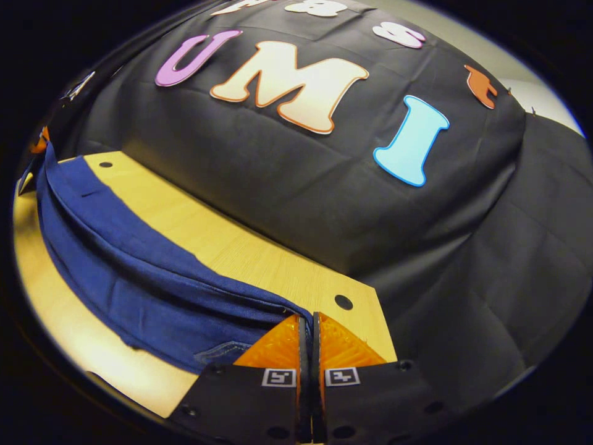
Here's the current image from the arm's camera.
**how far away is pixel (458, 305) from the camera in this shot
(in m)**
0.492 meters

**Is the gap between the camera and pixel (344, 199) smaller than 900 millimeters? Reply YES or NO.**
YES

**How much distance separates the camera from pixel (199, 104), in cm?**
41.1 centimeters

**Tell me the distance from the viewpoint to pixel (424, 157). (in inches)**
17.8 inches

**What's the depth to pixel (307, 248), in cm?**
57.1 centimeters

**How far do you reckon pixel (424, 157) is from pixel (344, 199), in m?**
0.285 meters

